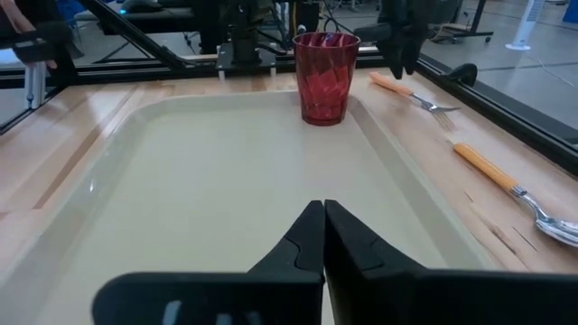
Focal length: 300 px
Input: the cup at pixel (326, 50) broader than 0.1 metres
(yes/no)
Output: No
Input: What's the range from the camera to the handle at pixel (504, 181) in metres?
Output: 0.312
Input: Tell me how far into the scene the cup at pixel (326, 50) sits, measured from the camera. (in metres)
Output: 0.374
